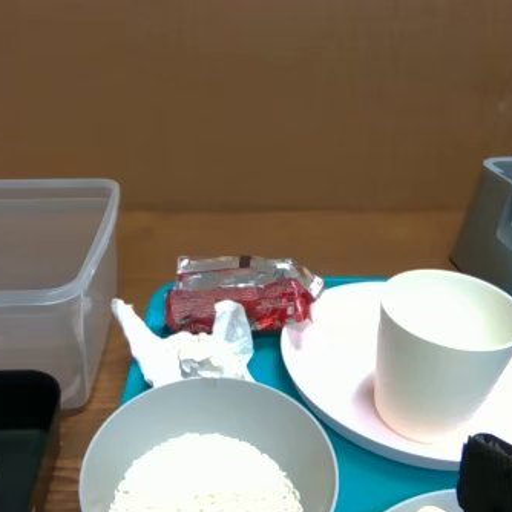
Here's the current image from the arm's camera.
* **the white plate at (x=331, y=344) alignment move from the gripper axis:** Right by 80 mm, then down by 138 mm.
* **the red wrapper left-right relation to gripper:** Right.
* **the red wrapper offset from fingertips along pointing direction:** 258 mm.
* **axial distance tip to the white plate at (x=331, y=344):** 244 mm.
